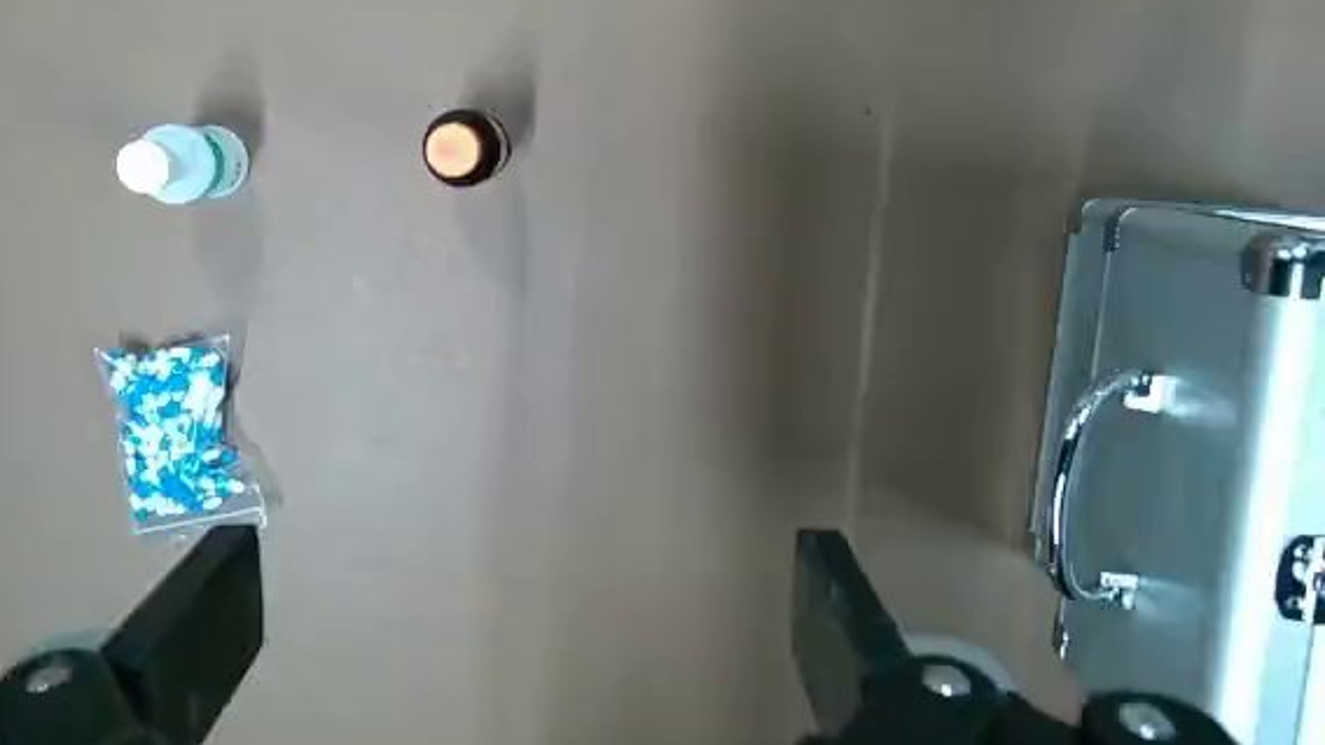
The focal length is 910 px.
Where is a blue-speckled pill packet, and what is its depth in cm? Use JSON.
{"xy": [185, 475], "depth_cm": 60.6}
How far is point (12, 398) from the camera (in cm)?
60.9
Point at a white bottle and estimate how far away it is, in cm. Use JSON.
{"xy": [181, 164], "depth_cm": 50.6}
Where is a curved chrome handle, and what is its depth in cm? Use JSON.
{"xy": [1115, 587], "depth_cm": 41.7}
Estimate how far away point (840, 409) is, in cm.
60.3
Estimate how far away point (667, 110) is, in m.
0.581
